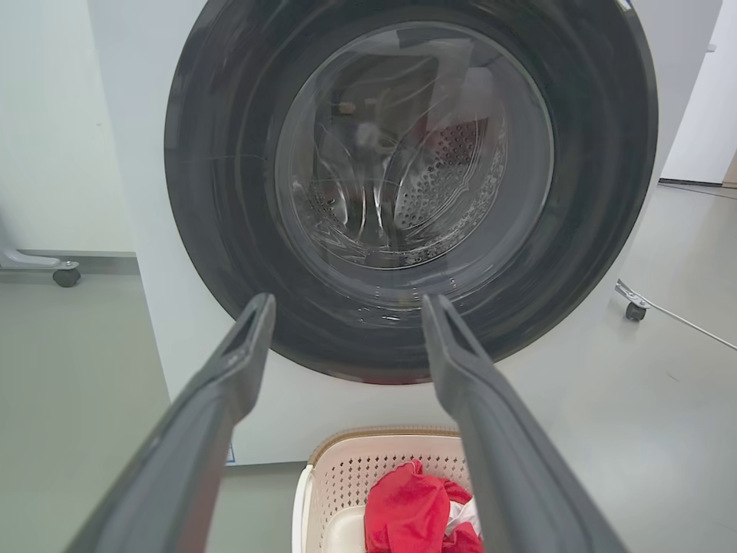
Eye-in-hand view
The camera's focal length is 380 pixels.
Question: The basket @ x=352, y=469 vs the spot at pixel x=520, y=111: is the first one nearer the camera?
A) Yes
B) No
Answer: B

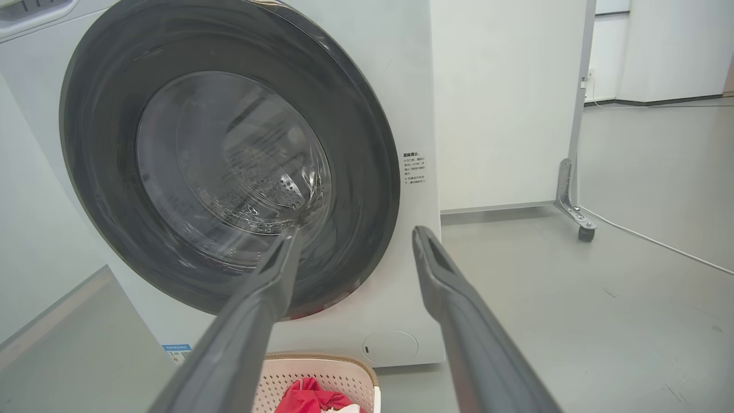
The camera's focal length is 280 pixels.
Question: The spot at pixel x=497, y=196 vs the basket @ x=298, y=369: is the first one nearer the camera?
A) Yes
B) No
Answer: B

